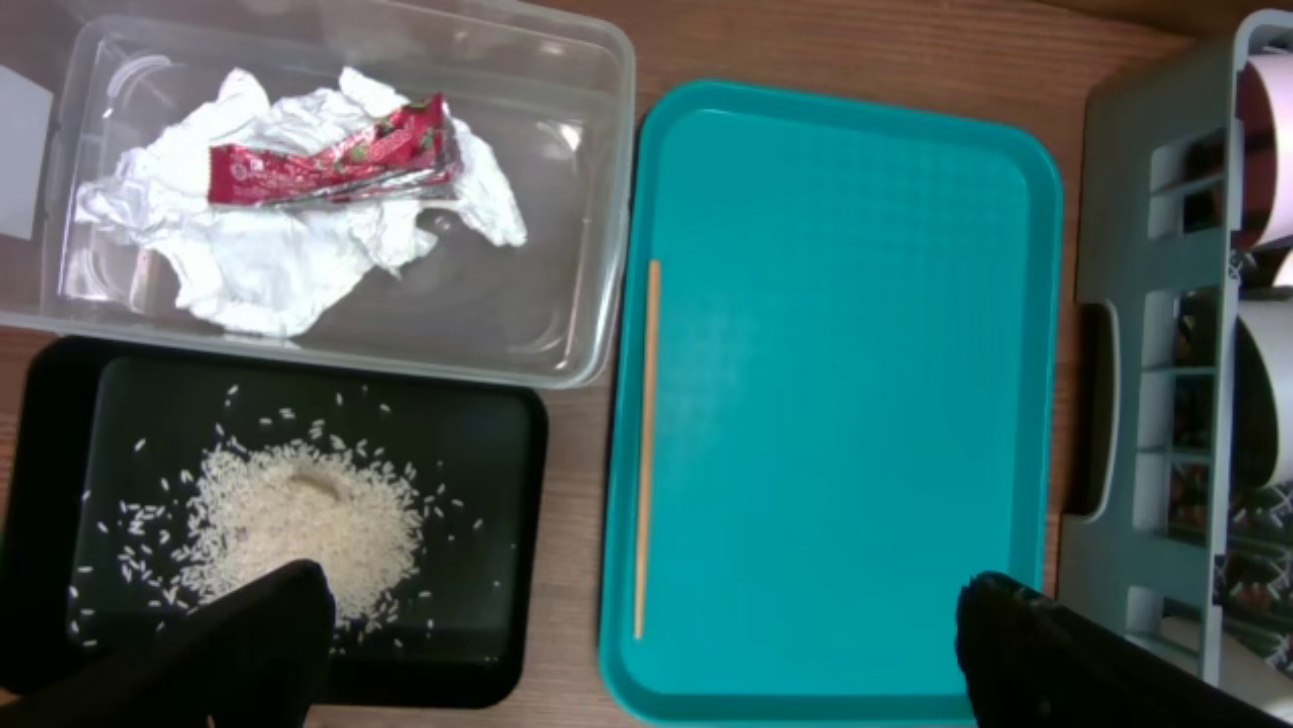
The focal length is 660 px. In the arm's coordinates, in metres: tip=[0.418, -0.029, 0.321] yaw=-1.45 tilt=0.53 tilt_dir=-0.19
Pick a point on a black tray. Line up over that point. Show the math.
Black tray: at (118, 395)
Going straight down, the gripper lands at: (556, 442)
Gap right in the picture ≈ -0.253 m
Gap up in the picture ≈ 0.027 m
Picture right, in the arm's axes = (cos(yaw), sin(yaw)) = (cos(-1.45), sin(-1.45)) = (0.121, -0.993)
Picture up, in the arm's axes = (-sin(yaw), cos(yaw)) = (0.993, 0.121)
Move = gap right × picture right + gap up × picture up = -0.253 × (0.121, -0.993) + 0.027 × (0.993, 0.121) = (-0.004, 0.254) m
Goal = tip + move = (0.418, -0.029) + (-0.004, 0.254) = (0.414, 0.225) m
Distance to move = √((-0.004)² + 0.254²) = 0.254 m
Lined up to begin with (within 0.02 m)? 0.254 ≥ 0.02, so no
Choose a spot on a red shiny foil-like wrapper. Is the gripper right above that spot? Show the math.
Red shiny foil-like wrapper: at (396, 158)
Going straight down, the gripper lands at: (556, 442)
Gap right in the picture ≈ -0.092 m
Gap up in the picture ≈ 0.159 m
Picture right, in the arm's axes = (cos(yaw), sin(yaw)) = (cos(-1.45), sin(-1.45)) = (0.121, -0.993)
Picture up, in the arm's axes = (-sin(yaw), cos(yaw)) = (0.993, 0.121)
Move = gap right × picture right + gap up × picture up = -0.092 × (0.121, -0.993) + 0.159 × (0.993, 0.121) = (0.147, 0.111) m
Goal = tip + move = (0.418, -0.029) + (0.147, 0.111) = (0.565, 0.082) m
Distance to move = √(0.147² + 0.111²) = 0.184 m
Lined up (within 0.02 m)? 0.184 ≥ 0.02, so no
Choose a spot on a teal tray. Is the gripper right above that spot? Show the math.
Teal tray: at (845, 221)
Going straight down, the gripper lands at: (556, 442)
Gap right in the picture ≈ 0.195 m
Gap up in the picture ≈ 0.151 m
Picture right, in the arm's axes = (cos(yaw), sin(yaw)) = (cos(-1.45), sin(-1.45)) = (0.121, -0.993)
Picture up, in the arm's axes = (-sin(yaw), cos(yaw)) = (0.993, 0.121)
Move = gap right × picture right + gap up × picture up = 0.195 × (0.121, -0.993) + 0.151 × (0.993, 0.121) = (0.174, -0.175) m
Goal = tip + move = (0.418, -0.029) + (0.174, -0.175) = (0.592, -0.204) m
Distance to move = √(0.174² + (-0.175)²) = 0.247 m
Lined up (within 0.02 m)? 0.247 ≥ 0.02, so no
